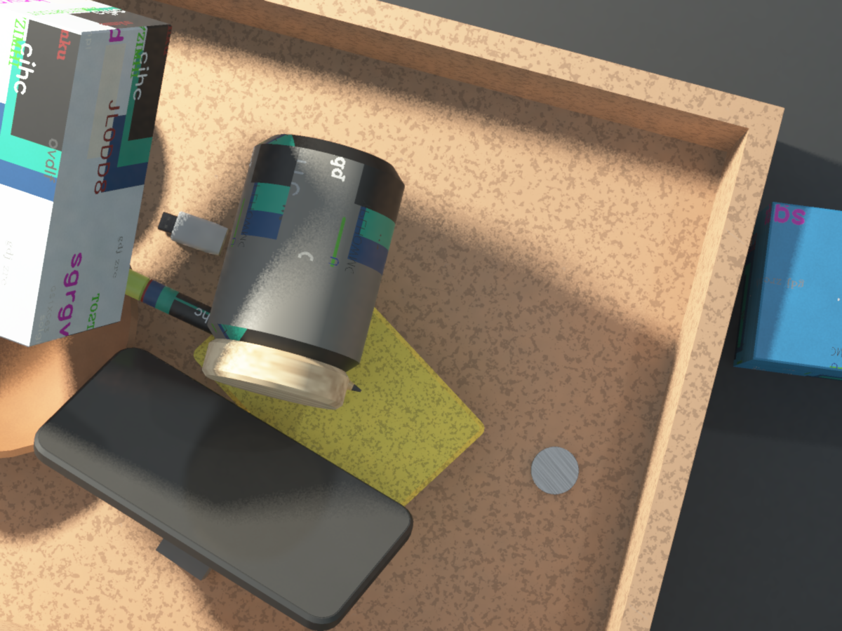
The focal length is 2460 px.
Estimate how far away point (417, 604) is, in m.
1.060
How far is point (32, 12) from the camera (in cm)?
92.7
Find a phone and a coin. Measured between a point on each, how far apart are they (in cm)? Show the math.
Phone: at (225, 487), depth ≈ 99.8 cm
Coin: at (554, 470), depth ≈ 106.2 cm
Offset across the image ≈ 13.7 cm
Depth offset = 106.2 - 99.8 = 6.4 cm
Distance = sqrt(offset across the image^2 + depth offset^2) = sqrt(13.7^2 + 6.4^2) = 15.1 cm
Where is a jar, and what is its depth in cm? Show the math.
Location: (302, 270)
Opposite edges: (269, 396), (336, 143)
Span in pixels = sqrt((336 - 269)^2 + (396 - 143)^2) = 262 px
True span ≈ 10.4 cm
Distance from the camera = focal length * true span / span in pixels = 2460 * 10.4 / 262 = 97.6 cm
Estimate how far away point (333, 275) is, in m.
0.967
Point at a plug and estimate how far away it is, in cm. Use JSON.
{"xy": [194, 232], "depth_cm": 106.3}
